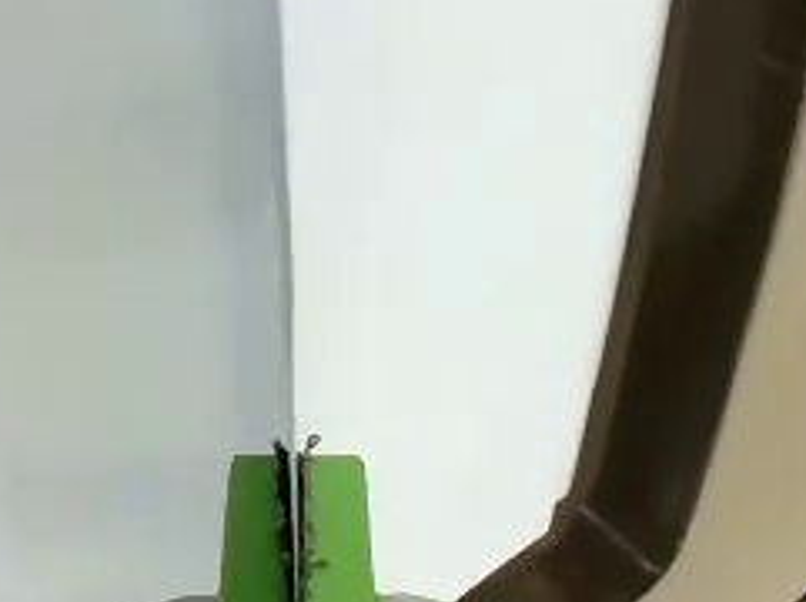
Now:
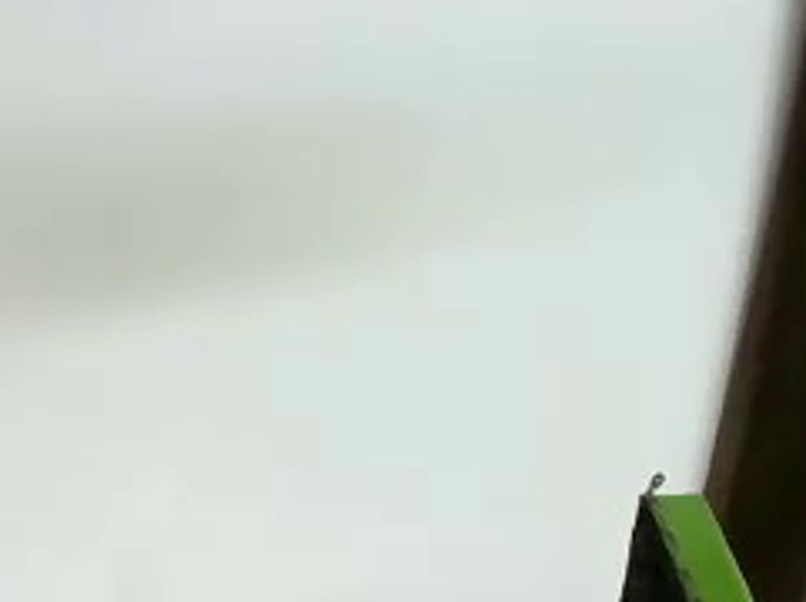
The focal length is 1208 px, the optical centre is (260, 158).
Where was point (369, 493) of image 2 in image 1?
[304, 328]
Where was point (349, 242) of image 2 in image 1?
[289, 50]
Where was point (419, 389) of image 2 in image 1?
[354, 210]
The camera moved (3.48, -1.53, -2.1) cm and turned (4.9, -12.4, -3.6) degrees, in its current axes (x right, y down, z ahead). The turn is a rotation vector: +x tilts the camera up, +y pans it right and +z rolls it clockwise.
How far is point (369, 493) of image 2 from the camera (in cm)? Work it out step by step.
In image 1: (304, 328)
Lens distortion: too large to triangulate
Estimated depth ≈ 25.7 cm
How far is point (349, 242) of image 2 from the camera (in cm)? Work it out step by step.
In image 1: (289, 50)
Lens distortion: small
With the camera's turn undone = (289, 50) rotated by (-4.9, 12.4, 3.6) degrees = (559, 163)
Shift in x = 559 − 349 = 210 px
Pixels from centre = 559 − 260 = 299 px
Depth = (focal length × move right − pixels from centre × move ahead) ÷ shift = (1208 × 3.48 − 299 × (-2.1)) ÷ 210 = (4203.84 − (-627.9)) ÷ 210 = 4831.74 ÷ 210 = 23.0 cm
